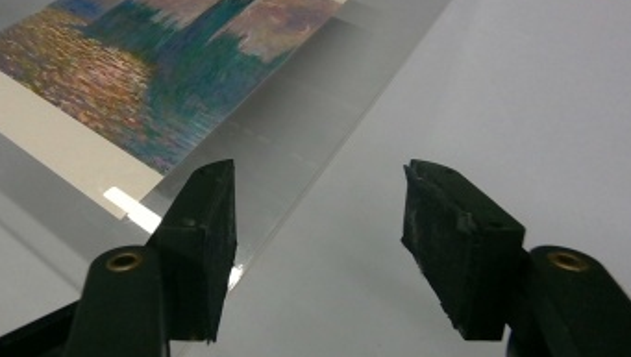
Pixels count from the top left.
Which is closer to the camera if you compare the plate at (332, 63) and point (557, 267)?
point (557, 267)
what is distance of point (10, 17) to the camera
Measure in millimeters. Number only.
265
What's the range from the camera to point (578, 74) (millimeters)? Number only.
226
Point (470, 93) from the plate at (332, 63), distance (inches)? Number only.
3.1
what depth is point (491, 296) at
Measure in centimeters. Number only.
7.6
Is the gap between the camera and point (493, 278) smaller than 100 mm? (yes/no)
Yes
